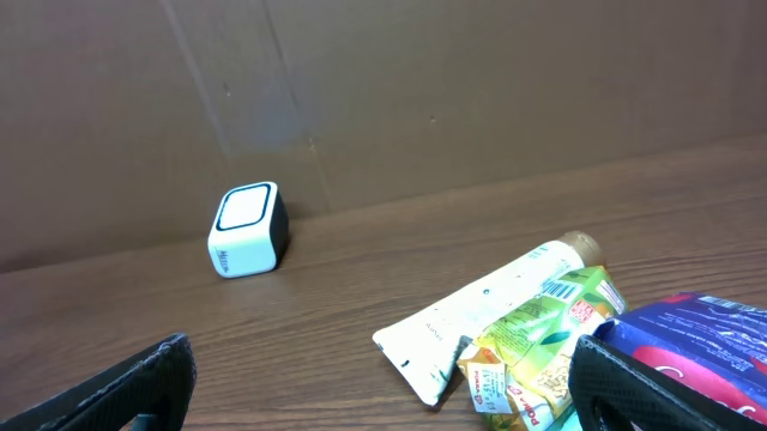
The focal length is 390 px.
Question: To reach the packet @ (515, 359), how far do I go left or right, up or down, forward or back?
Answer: 9.0 cm right / 12.5 cm down / 12.4 cm forward

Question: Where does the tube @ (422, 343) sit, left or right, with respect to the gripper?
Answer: right

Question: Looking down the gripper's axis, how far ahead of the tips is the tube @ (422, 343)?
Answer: 16.0 cm

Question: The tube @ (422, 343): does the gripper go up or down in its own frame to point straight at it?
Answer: down

